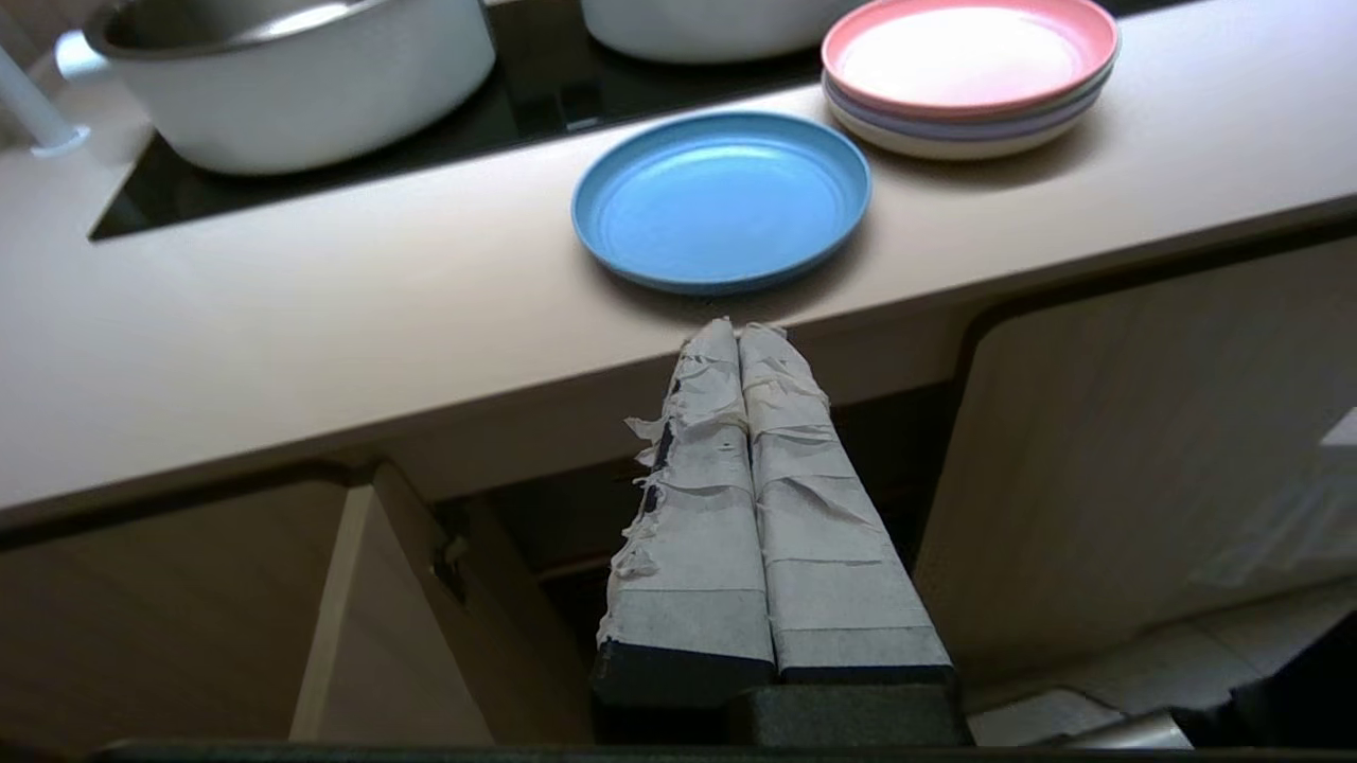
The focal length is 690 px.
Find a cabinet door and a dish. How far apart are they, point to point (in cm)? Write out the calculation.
Cabinet door: at (360, 625), depth ≈ 37.2 cm
Dish: at (721, 199), depth ≈ 48.2 cm
Difference across the image ≈ 33.2 cm
Depth difference = 48.2 − 37.2 = 11.0 cm
Total distance = √(difference across the image² + depth difference²) = √(33.2² + 11.0²) = 35.0 cm
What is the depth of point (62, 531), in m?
0.409
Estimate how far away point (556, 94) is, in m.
0.626
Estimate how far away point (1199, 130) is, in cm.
47.1
